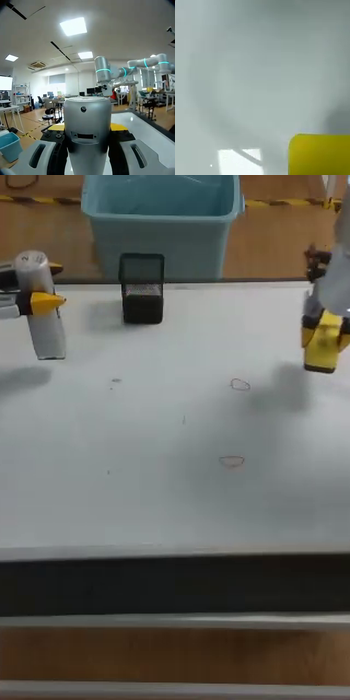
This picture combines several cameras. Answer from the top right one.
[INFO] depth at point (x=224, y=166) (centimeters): 20.4
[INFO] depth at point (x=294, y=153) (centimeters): 9.5
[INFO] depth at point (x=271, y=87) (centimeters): 20.7
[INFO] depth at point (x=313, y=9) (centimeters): 21.6
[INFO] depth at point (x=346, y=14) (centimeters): 20.5
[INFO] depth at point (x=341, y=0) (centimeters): 21.0
